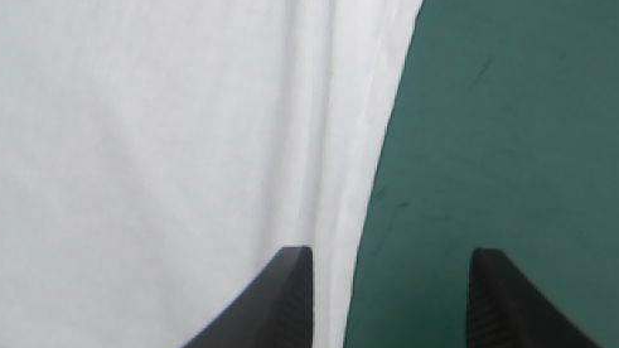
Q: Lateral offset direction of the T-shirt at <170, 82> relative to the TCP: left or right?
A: Left, that's it.
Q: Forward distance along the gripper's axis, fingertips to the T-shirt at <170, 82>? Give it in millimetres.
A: Looks like 204 millimetres.
